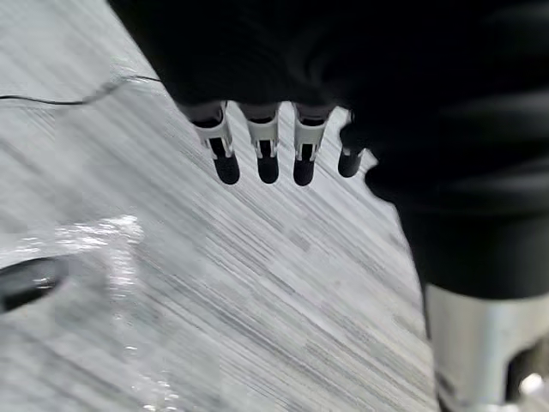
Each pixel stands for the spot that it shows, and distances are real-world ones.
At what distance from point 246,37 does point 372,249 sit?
738 mm

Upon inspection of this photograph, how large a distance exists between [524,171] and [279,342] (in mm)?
695

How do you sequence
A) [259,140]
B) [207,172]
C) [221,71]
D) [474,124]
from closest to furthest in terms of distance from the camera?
[474,124] < [221,71] < [259,140] < [207,172]

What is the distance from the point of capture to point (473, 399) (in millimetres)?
77

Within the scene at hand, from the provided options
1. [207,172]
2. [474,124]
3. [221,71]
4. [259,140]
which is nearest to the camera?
[474,124]

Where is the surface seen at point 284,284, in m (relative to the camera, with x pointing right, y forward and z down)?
(0.007, 0.672, 0.183)

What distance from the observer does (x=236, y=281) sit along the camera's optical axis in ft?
2.117

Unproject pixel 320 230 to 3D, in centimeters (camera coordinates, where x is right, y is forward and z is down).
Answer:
(10.5, 70.2, 4.5)

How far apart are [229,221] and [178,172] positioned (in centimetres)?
16.8

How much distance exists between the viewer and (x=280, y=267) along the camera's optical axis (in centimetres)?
67.3

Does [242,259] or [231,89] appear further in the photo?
[242,259]

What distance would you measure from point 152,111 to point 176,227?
28.3 centimetres

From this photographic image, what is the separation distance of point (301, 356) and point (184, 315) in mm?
312

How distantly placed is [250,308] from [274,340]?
0.341ft

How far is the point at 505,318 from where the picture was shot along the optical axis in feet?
0.202

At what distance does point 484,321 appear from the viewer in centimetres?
6.4

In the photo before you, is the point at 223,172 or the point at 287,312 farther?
the point at 287,312

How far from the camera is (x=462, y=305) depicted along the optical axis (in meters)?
0.066

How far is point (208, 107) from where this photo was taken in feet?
0.346

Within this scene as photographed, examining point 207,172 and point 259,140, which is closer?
point 259,140

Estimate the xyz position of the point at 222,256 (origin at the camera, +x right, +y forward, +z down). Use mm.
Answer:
(-147, 642, 105)

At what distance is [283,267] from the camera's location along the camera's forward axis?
674 mm

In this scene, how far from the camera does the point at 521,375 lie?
0.219ft
